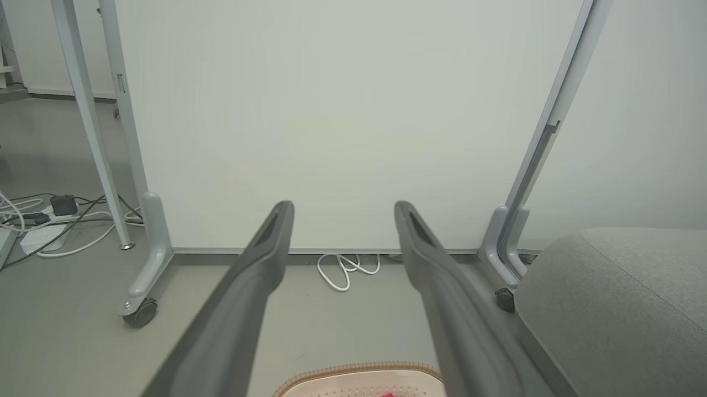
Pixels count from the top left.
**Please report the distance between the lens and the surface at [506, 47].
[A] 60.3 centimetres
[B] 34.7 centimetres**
A

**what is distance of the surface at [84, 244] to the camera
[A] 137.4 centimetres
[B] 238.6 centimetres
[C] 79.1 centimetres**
C

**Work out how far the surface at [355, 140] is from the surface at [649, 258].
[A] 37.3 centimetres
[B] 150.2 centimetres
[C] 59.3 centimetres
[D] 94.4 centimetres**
C

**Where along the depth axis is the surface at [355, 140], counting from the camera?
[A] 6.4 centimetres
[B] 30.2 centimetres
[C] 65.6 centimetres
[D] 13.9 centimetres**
C

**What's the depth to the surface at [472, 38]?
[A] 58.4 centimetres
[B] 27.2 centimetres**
A

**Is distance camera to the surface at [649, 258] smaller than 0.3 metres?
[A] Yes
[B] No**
B

